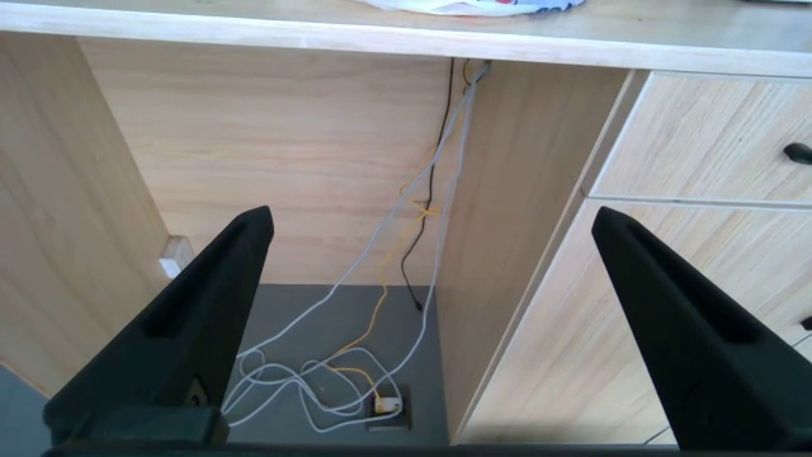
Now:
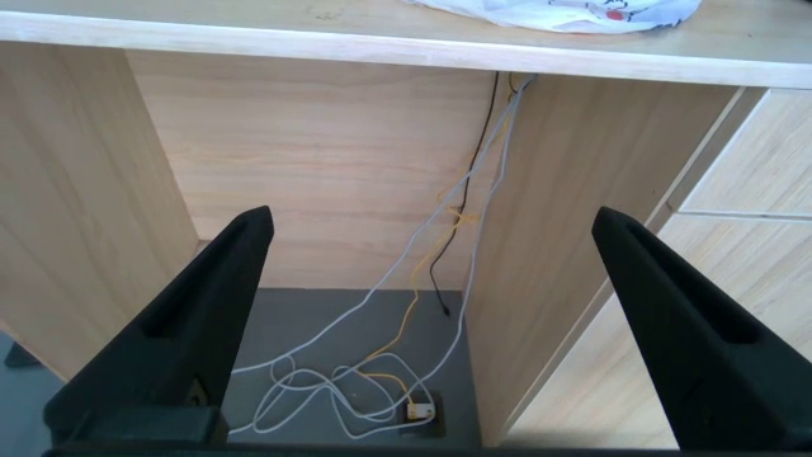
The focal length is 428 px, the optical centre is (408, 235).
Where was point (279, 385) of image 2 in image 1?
[248, 379]
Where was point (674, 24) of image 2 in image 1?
[563, 8]
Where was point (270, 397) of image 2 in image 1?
[239, 391]
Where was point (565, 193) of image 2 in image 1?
[509, 184]
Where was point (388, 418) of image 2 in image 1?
[355, 411]
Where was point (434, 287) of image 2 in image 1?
[405, 282]
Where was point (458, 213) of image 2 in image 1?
[422, 208]
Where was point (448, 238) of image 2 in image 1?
[417, 232]
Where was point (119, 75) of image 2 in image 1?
[74, 67]
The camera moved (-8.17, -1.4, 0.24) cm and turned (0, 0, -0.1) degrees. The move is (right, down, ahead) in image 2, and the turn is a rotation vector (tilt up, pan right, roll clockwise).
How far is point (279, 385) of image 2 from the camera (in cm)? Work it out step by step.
In image 1: (248, 379)
Lens distortion: small
Corrected for the turn = (248, 379) rotated by (0, 0, 0.1) degrees = (248, 379)
Parallax in x = 248 - 279 = -31 px
Pixels from centre = 248 - 408 = -160 px
Depth = (focal length * move right - pixels from centre * move ahead) / parallax = (428 * (-8.17) - (-160) * 0.24) / (-31) = (-3496.76 - (-38.4)) / (-31) = -3458.36 / (-31) = 111.6 cm
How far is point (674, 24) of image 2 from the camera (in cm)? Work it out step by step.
In image 1: (563, 8)
Lens distortion: small
Corrected for the turn = (563, 8) rotated by (0, 0, 0.1) degrees = (563, 8)
Parallax in x = 563 - 674 = -111 px
Pixels from centre = 563 - 408 = 155 px
Depth = (focal length * move right - pixels from centre * move ahead) / parallax = (428 * (-8.17) - 155 * 0.24) / (-111) = (-3496.76 - 37.2) / (-111) = -3533.96 / (-111) = 31.8 cm
